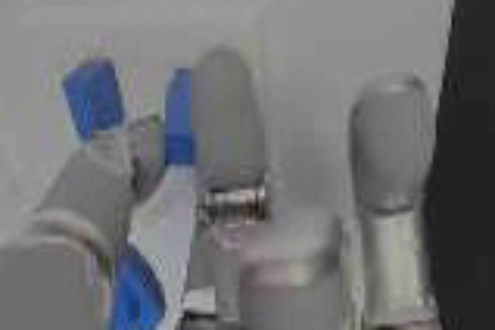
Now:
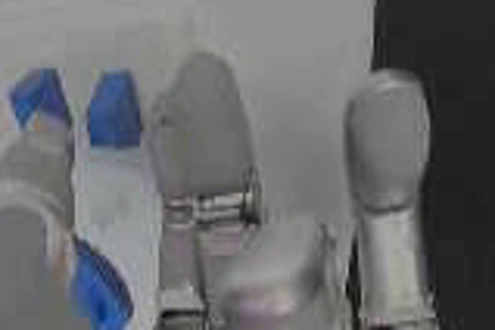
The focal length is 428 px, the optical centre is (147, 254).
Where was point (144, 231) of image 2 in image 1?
[182, 232]
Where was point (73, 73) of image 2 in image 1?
[130, 67]
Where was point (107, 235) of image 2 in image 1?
[150, 235]
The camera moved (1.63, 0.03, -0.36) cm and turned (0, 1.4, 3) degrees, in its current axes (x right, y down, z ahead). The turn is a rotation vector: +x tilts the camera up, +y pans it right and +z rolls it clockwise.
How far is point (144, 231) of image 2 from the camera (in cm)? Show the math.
Match in image 1: (182, 232)
Lens distortion: too large to triangulate
Depth: about 20.6 cm
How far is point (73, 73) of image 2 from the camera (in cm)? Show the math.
Match in image 1: (130, 67)
Lens distortion: too large to triangulate
Depth: about 16.2 cm
